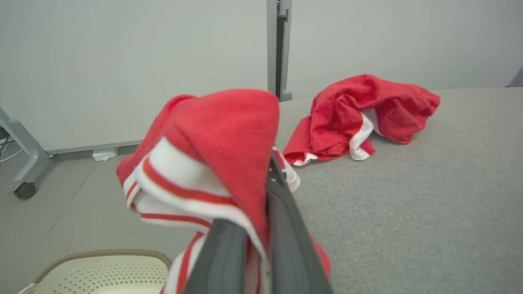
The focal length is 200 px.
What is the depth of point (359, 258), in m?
0.189
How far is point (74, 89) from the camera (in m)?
0.639
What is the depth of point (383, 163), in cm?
26.8
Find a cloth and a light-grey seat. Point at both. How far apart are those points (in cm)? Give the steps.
Cloth: at (365, 104), depth ≈ 26.4 cm
Light-grey seat: at (413, 210), depth ≈ 21.5 cm
Gap in the image plane ≈ 13.0 cm
Depth gap = 26.4 - 21.5 = 4.9 cm
Distance = √(gap in the image plane² + depth gap²) = √(13.0² + 4.9²) = 13.9 cm
